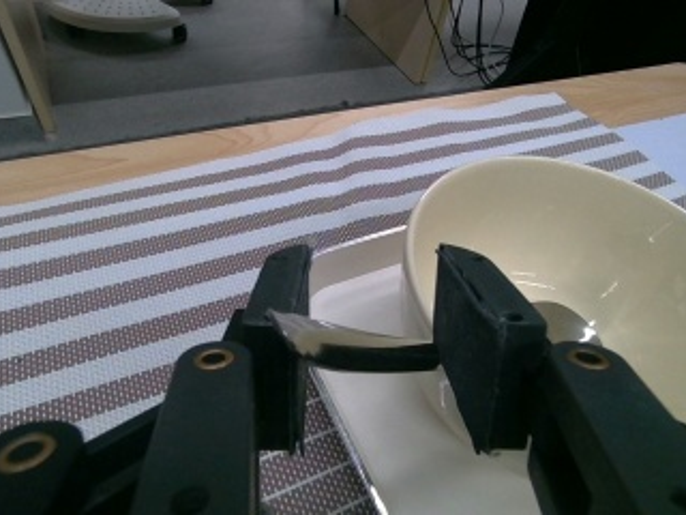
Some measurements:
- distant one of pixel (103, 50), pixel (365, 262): Pixel (103, 50)
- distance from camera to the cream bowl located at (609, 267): 7.6 inches
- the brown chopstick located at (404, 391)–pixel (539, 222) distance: Not found
